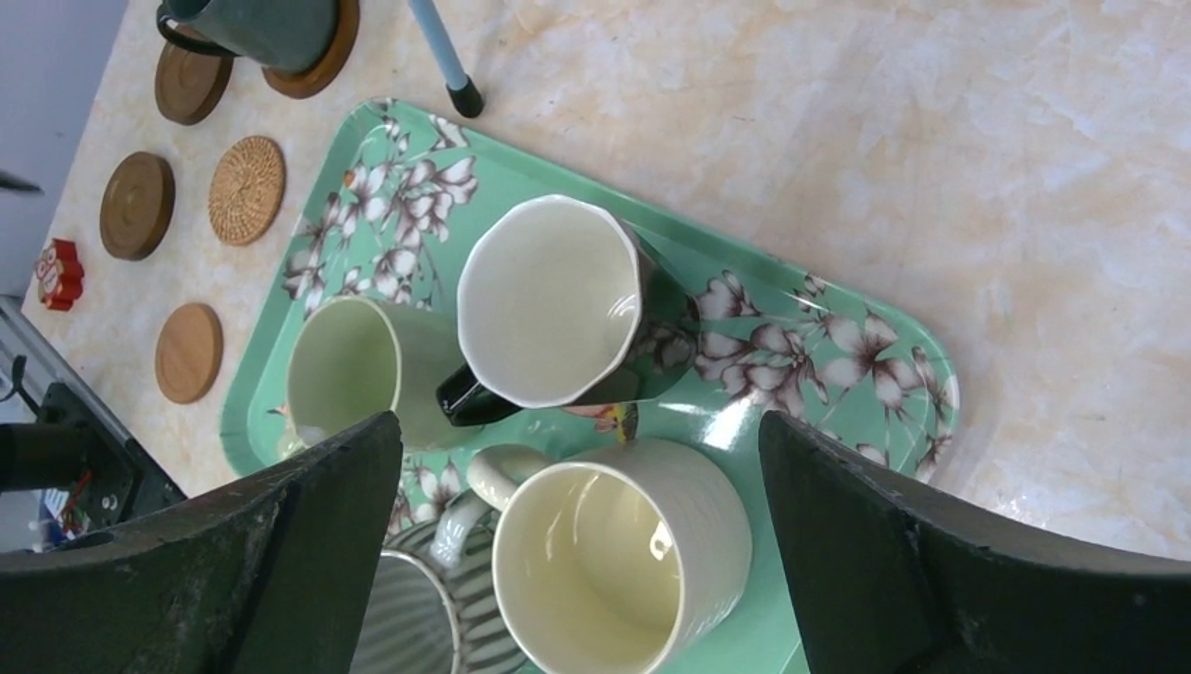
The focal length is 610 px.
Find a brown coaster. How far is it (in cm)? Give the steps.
Pixel: (250, 172)
Endpoints: (233, 245), (260, 136)
Apparent size = √((260 − 233)² + (245 − 136)²) = 112 px
Real size ≈ 9.7 cm
Distance = focal length × real size / apparent size = 610 × 9.7 / 112 = 52.8 cm
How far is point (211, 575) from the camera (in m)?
0.070
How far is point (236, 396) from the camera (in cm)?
48.3
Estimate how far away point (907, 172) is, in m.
0.290
